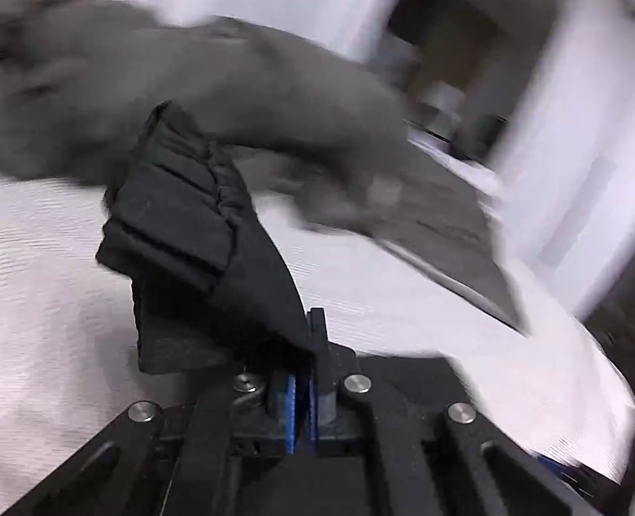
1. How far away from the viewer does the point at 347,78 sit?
78.0cm
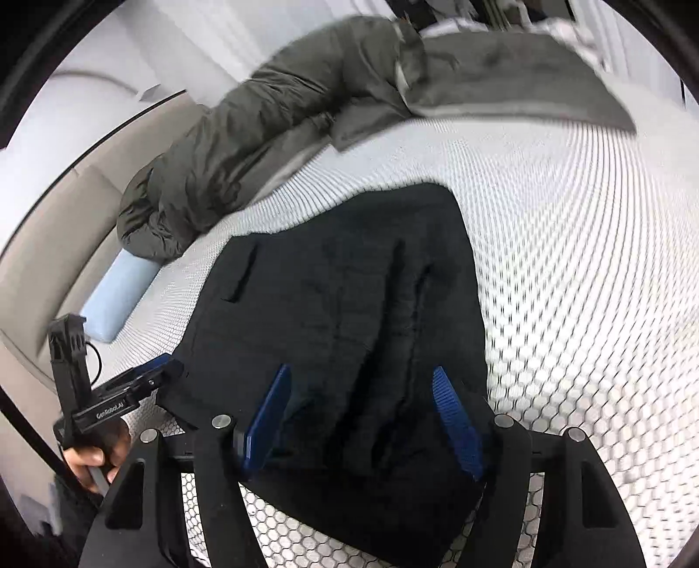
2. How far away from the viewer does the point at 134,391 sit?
19.0cm
